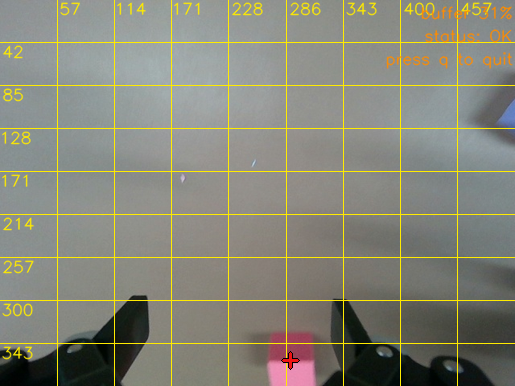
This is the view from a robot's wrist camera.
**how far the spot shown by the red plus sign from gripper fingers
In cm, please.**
29.8cm

